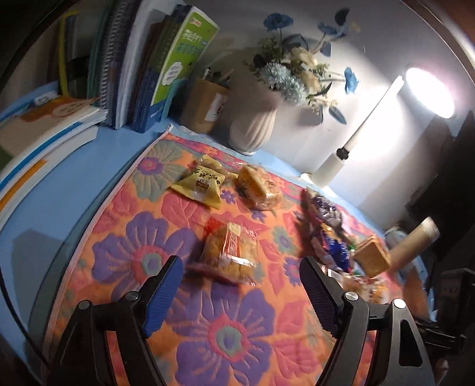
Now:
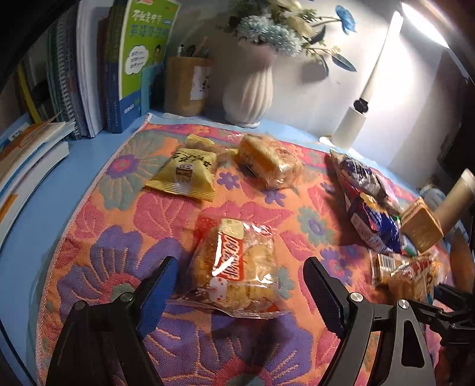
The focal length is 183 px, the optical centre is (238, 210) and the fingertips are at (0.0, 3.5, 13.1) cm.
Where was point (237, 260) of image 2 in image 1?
[236, 248]
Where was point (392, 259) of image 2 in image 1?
[340, 276]
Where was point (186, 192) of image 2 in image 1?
[200, 199]
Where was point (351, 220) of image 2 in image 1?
[311, 241]
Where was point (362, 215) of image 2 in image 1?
[320, 239]
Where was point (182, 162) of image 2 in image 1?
[201, 177]
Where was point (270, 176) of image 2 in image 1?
[259, 200]
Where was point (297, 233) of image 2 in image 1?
[270, 242]
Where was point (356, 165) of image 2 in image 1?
[323, 202]
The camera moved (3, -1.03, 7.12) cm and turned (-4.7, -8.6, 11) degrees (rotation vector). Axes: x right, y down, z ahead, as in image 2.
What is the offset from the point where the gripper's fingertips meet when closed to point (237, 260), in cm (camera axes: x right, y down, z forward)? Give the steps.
Match in image 1: (236, 248)
Lens distortion: small
Corrected for the turn = (236, 248) rotated by (4.7, 8.6, -11) degrees = (269, 230)
Disparity in x = 269 - 237 = 32 px
Pixels from centre = 269 - 238 = 31 px
Depth = (focal length × move right - pixels from centre × move ahead) / disparity = (183 × 3 - 31 × 7.12) / 32 = (549 - 220.72) / 32 = 328.28 / 32 = 10.3 cm
Right of the camera = (x - centre x) × depth / focal length = (237 - 238) × 10.3 / 183 = -0.1 cm
Down from the camera = (y - centre y) × depth / focal length = (260 - 210) × 10.3 / 183 = 2.8 cm
Offset = (right, down, depth) - fingertips = (-0.1, 2.8, 10.3) - (0.0, 3.5, 13.1) = (-0.1, -0.7, -2.8) cm
If I closed now, would that point be between the fingertips? maybe
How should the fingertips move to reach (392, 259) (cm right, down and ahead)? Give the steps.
Match in image 1: (340, 276)
Lens distortion: too large to triangulate
Depth ≈ 15.8 cm
Right of the camera ≈ 18.6 cm
Down from the camera ≈ 6.0 cm
Offset = (right, down, depth) - fingertips = (18.6, 6.0, 15.8) - (0.0, 3.5, 13.1) = (18.6, 2.5, 2.7) cm
If I closed now, would that point be between the fingertips? no
